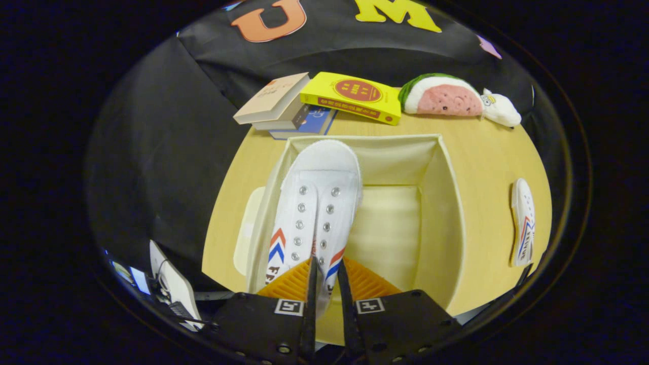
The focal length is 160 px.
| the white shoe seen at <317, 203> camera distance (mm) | 135 |
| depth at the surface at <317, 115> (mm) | 414 |
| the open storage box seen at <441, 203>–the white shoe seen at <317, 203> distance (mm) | 149 |
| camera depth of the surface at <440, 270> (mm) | 123 |
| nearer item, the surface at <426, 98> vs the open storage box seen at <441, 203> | open storage box seen at <441, 203> |
